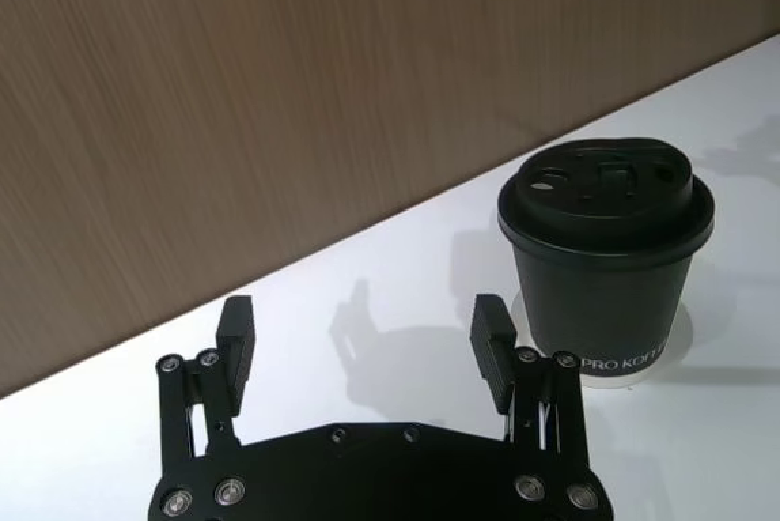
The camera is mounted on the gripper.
estimated depth of the black cup: 20.1 centimeters
max dimension of the black cup: 11.0 centimeters
